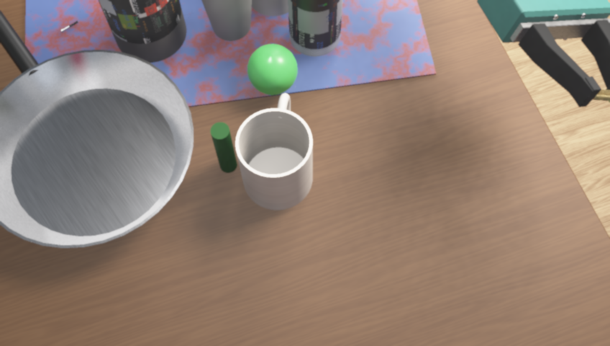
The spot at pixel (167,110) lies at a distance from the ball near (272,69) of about 131 mm.
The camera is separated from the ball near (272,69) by 803 mm.
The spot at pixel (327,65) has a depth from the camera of 868 mm.
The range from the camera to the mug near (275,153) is 817 mm.
